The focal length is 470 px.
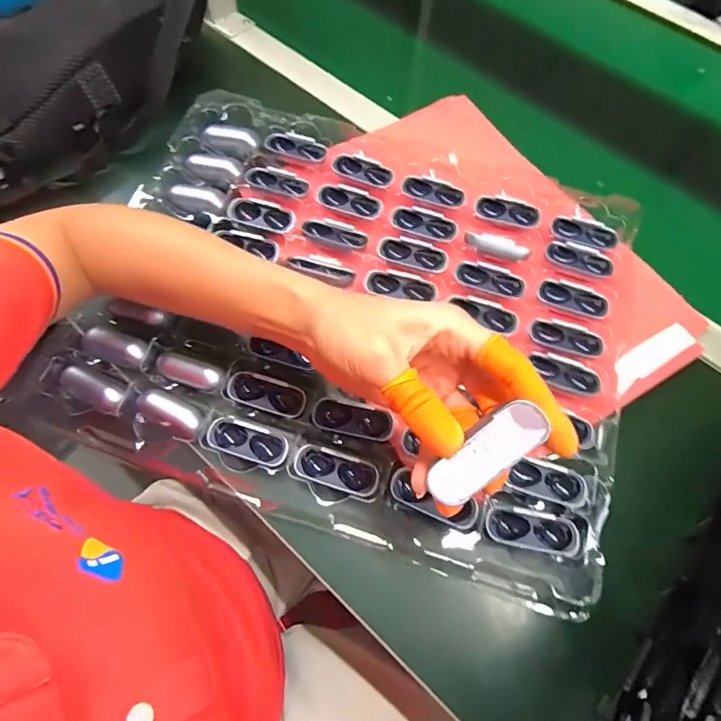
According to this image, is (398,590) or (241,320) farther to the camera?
(398,590)

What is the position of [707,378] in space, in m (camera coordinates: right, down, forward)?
(0.312, 0.015, 0.415)

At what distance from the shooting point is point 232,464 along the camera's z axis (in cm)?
33.8

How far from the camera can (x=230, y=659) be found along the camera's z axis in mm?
361

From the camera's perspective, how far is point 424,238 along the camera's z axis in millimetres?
408

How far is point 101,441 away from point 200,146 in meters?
0.29

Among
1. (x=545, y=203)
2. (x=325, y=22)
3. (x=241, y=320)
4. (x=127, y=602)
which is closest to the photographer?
(x=127, y=602)

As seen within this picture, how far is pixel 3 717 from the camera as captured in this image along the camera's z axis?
16.5cm

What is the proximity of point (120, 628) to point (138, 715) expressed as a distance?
40 millimetres

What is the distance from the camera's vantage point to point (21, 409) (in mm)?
342

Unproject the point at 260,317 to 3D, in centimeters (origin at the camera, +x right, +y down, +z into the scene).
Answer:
(-5.8, -2.6, 27.3)

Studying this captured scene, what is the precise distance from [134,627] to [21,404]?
0.652 ft

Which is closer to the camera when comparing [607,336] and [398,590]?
[607,336]

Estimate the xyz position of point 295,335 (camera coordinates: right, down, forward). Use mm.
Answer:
(-36, -14, 259)

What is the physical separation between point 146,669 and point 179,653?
0.02 metres

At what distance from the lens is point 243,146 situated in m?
0.45

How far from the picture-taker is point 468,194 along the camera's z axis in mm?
428

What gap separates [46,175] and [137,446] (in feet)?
1.05

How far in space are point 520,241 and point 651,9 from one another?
1.736 ft

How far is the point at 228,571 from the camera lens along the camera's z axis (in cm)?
41.1

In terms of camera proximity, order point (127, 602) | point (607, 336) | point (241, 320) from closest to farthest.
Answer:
point (127, 602)
point (241, 320)
point (607, 336)

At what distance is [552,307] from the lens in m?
0.38

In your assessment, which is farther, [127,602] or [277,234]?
[277,234]
